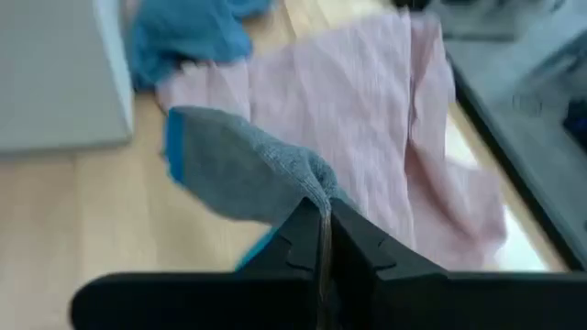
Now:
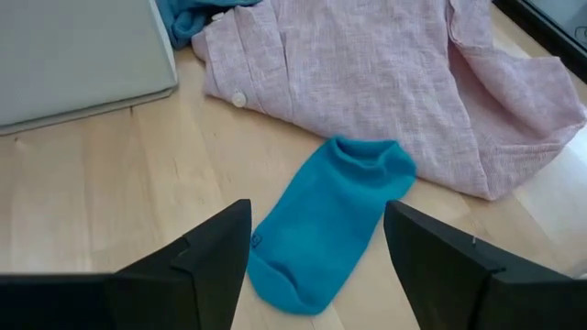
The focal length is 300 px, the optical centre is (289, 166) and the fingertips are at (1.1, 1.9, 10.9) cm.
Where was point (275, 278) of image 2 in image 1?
out of view
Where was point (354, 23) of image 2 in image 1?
[324, 111]
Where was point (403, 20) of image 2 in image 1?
[370, 116]
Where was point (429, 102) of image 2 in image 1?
[381, 201]
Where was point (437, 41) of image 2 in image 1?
[398, 142]
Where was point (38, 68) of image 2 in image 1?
out of view
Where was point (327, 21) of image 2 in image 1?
[299, 103]
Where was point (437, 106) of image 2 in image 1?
[388, 207]
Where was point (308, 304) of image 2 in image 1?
out of view
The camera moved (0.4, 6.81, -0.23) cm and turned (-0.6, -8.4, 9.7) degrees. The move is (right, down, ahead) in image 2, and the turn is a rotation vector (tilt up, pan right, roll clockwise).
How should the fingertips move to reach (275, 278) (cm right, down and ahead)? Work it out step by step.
Match in image 1: out of view, so can't triangulate
Depth: about 19.9 cm
Right of the camera = (x - centre x) * depth / focal length = (275 - 289) * 19.9 / 300 = -0.9 cm
Down from the camera = (y - centre y) * depth / focal length = (278 - 166) * 19.9 / 300 = 7.4 cm
Offset = (right, down, depth) - fingertips = (-0.9, 7.4, 19.9) - (1.1, 1.9, 10.9) = (-2.0, 5.5, 9.0) cm
Between the fingers? no
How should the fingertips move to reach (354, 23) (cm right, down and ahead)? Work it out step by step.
Match in image 1: (324, 111)
Lens distortion: small
Corrected for the turn = (324, 111) rotated by (0.6, 8.4, -9.7) degrees = (359, 97)
Shift in y = 97 - 23 = 74 px
Pixels from centre = 97 - 166 = -69 px
Depth = (focal length * move down - pixels from centre * move ahead) / shift = (300 * 6.81 - (-69) * (-0.23)) / 74 = (2043 - 15.87) / 74 = 2027.13 / 74 = 27.4 cm
Right of the camera = (x - centre x) * depth / focal length = (354 - 289) * 27.4 / 300 = 5.9 cm
Down from the camera = (y - centre y) * depth / focal length = (23 - 166) * 27.4 / 300 = -13.1 cm
Offset = (right, down, depth) - fingertips = (5.9, -13.1, 27.4) - (1.1, 1.9, 10.9) = (4.8, -15.0, 16.5) cm
Between the fingers? no
